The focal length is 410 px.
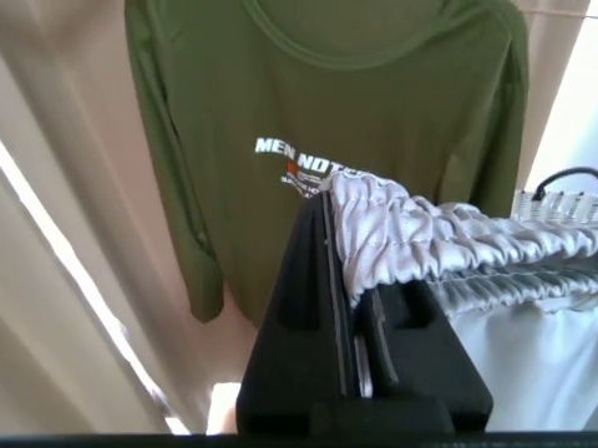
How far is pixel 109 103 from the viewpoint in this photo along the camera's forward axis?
0.533 m

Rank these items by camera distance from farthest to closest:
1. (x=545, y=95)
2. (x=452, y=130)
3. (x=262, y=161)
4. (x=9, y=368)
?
1. (x=545, y=95)
2. (x=9, y=368)
3. (x=262, y=161)
4. (x=452, y=130)

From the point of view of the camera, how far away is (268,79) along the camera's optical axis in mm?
428

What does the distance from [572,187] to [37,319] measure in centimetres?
105.4

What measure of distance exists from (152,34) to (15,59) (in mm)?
145

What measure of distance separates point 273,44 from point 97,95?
0.263 m

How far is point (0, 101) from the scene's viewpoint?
16.31 inches

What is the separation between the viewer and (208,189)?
0.547 m

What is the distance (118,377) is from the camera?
2.471ft

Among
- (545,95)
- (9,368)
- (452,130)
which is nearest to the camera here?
(452,130)

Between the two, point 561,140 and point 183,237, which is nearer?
point 183,237

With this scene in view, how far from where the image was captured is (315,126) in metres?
0.448

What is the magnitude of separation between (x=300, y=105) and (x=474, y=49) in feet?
0.582

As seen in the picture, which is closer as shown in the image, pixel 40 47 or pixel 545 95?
pixel 40 47

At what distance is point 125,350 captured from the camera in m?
0.715

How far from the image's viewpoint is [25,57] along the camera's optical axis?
45.1 cm

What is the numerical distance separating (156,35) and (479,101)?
0.336m

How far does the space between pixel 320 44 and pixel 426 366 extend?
37.6 cm

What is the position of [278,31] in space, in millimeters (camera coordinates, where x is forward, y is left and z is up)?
(397, 20, 189)

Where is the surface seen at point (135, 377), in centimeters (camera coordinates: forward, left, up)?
(76.8, 30.9, -29.0)

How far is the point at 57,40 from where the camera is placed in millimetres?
477

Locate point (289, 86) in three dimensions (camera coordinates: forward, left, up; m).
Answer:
(0.429, 0.010, 0.146)

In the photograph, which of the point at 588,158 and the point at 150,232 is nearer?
the point at 150,232
